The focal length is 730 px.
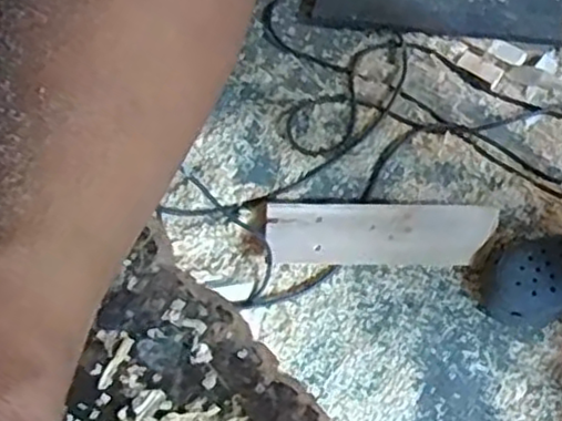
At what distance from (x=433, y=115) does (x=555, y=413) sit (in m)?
0.505

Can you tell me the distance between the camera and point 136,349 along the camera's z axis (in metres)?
0.296

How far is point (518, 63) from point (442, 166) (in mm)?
238

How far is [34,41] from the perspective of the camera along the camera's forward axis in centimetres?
22.4

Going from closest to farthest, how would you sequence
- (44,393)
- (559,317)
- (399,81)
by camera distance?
1. (44,393)
2. (559,317)
3. (399,81)

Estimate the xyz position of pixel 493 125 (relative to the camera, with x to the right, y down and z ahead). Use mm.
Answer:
(351, -140, 1180)

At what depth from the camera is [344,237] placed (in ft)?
3.595

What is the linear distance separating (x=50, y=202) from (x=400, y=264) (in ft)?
2.977

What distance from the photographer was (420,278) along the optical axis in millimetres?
1069

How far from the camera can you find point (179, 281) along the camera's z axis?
0.308 metres

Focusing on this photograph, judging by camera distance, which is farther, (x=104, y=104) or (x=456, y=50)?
(x=456, y=50)

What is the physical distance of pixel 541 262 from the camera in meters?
1.001

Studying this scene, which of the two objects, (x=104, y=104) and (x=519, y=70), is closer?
(x=104, y=104)

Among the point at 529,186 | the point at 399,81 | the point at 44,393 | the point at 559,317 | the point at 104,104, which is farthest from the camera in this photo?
the point at 399,81

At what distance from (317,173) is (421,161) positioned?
0.555 feet

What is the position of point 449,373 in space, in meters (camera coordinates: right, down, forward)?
(0.235, 0.228, 1.003)

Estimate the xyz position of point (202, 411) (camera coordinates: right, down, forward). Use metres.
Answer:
(-0.030, 0.078, 0.282)

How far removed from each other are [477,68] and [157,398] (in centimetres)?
106.6

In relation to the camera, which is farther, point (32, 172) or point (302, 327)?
point (302, 327)

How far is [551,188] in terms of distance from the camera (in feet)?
3.661

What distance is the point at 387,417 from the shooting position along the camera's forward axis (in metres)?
0.989

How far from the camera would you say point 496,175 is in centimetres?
113.6

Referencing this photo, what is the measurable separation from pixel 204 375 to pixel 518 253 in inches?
32.41
